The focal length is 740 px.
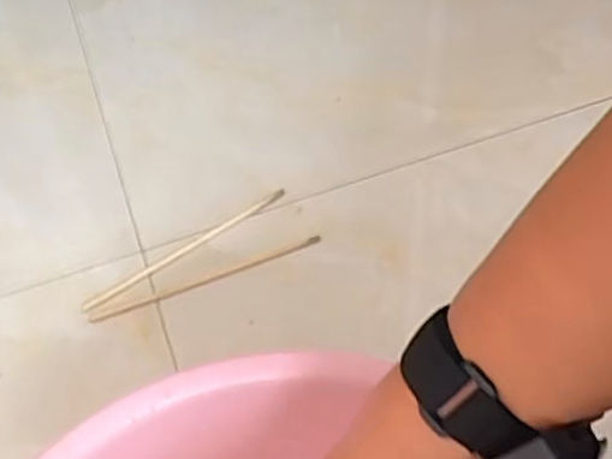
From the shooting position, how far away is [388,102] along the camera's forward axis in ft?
2.233

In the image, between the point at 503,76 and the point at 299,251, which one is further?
the point at 503,76

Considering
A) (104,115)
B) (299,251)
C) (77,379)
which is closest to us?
(77,379)

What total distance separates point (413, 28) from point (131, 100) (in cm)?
28.7

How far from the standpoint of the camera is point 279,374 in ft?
1.322

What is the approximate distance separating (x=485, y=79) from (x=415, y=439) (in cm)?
51.3

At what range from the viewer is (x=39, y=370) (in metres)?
0.549

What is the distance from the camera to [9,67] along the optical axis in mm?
736

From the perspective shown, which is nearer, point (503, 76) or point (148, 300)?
point (148, 300)

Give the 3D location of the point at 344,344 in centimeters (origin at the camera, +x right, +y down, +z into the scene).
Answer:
(2.9, 8.7, 56.3)

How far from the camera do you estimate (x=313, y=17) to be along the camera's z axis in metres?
0.754

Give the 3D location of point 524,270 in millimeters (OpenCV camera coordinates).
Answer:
(70, 13, 237)

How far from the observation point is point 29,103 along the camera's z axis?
2.324 ft

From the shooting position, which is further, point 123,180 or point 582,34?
point 582,34

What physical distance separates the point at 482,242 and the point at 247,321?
20.2 centimetres

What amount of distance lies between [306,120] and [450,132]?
13.0 cm

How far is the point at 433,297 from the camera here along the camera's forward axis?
0.575 meters

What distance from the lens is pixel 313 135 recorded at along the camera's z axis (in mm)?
661

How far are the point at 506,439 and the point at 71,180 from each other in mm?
507

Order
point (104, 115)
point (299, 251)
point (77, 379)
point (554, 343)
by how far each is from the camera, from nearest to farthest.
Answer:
point (554, 343)
point (77, 379)
point (299, 251)
point (104, 115)

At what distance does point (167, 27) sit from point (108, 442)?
49.8 centimetres

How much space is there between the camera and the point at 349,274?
587 mm

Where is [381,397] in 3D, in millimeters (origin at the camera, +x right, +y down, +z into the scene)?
(28, 62, 274)
